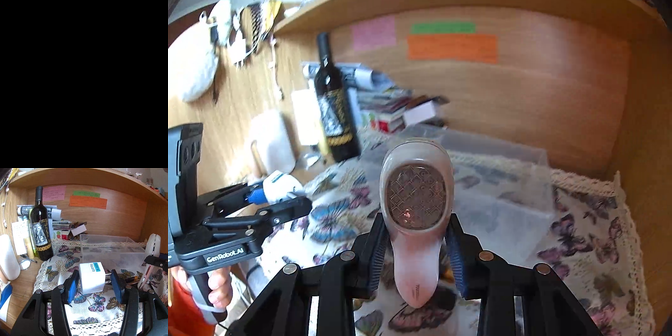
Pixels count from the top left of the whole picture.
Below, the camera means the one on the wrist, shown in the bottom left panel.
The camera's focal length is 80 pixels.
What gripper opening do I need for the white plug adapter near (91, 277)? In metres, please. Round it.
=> 0.03 metres.
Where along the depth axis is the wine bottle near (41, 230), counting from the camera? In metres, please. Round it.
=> 0.22 metres.
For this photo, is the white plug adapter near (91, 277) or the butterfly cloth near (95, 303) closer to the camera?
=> The white plug adapter.
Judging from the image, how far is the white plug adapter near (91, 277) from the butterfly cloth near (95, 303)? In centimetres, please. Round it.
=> 12 centimetres.
